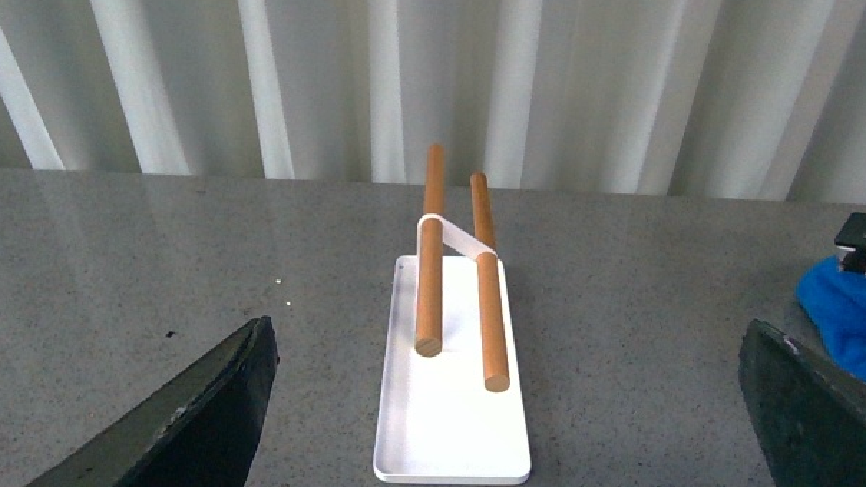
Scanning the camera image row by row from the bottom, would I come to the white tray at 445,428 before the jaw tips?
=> Yes.
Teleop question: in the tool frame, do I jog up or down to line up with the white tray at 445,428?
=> Move the gripper down.
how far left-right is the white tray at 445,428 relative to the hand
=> It's 1.2 centimetres left.
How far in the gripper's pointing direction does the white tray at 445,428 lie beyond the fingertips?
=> The white tray at 445,428 is 20.1 centimetres ahead.
